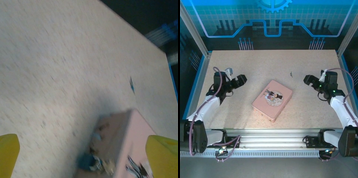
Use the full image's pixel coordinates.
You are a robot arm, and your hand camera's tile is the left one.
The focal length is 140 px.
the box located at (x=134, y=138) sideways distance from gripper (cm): 9 to the right
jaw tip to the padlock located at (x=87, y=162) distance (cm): 18
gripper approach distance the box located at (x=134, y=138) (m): 0.12
